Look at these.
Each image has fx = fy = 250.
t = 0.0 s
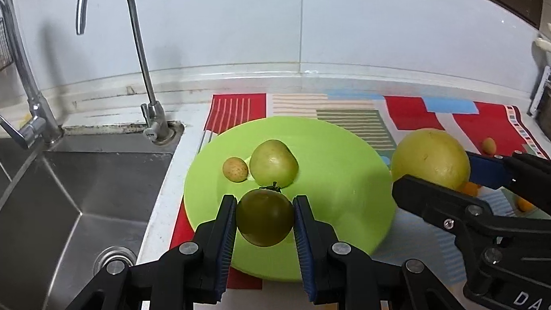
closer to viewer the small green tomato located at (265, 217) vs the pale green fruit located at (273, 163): the small green tomato
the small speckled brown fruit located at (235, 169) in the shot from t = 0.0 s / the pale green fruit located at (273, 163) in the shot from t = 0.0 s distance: 44 mm
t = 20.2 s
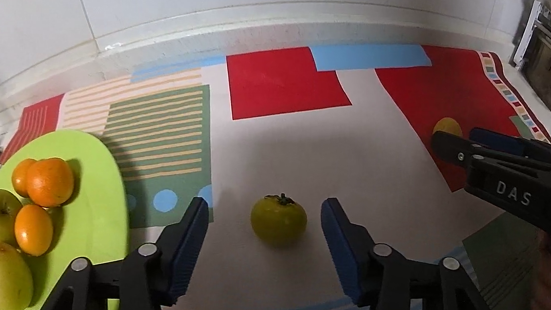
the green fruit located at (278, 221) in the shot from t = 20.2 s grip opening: 31 mm
